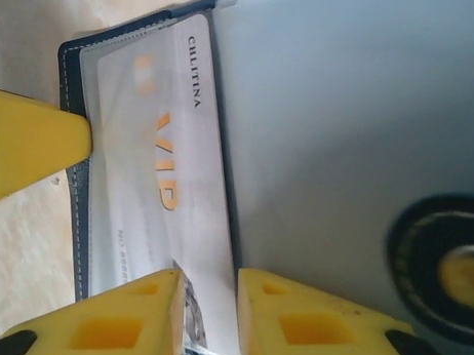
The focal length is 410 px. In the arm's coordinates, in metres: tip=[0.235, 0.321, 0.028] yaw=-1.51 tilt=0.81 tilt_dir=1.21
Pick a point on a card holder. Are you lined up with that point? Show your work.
Card holder: at (364, 70)
Going straight down, the gripper lands at: (256, 264)
Gap right in the image ≈ 0.026 m
Gap up in the image ≈ 0.050 m
Image right, in the arm's axes = (cos(yaw), sin(yaw)) = (cos(-1.51), sin(-1.51)) = (0.061, -0.998)
Image up, in the arm's axes = (-sin(yaw), cos(yaw)) = (0.998, 0.061)
Move = gap right * image right + gap up * image up = 0.026 * (0.061, -0.998) + 0.050 * (0.998, 0.061) = (0.051, -0.023) m
Target = tip + move = (0.235, 0.321) + (0.051, -0.023) = (0.286, 0.298) m
Distance to move = sqrt(0.051^2 + (-0.023)^2) = 0.056 m
Lined up (within 0.02 m)? 0.056 >= 0.02, so no
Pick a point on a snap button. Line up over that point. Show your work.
Snap button: at (471, 281)
Going straight down, the gripper lands at: (256, 264)
Gap right in the image ≈ 0.048 m
Gap up in the image ≈ 0.012 m (measured in the arm's xy plane; from this camera angle, the point appears below the landing spot)
Image right, in the arm's axes = (cos(yaw), sin(yaw)) = (cos(-1.51), sin(-1.51)) = (0.061, -0.998)
Image up, in the arm's axes = (-sin(yaw), cos(yaw)) = (0.998, 0.061)
Move = gap right * image right + gap up * image up = 0.048 * (0.061, -0.998) + 0.012 * (0.998, 0.061) = (0.015, -0.047) m
Target = tip + move = (0.235, 0.321) + (0.015, -0.047) = (0.250, 0.274) m
Distance to move = sqrt(0.015^2 + (-0.047)^2) = 0.049 m
Lined up before the move (within 0.02 m)? 0.049 >= 0.02, so no
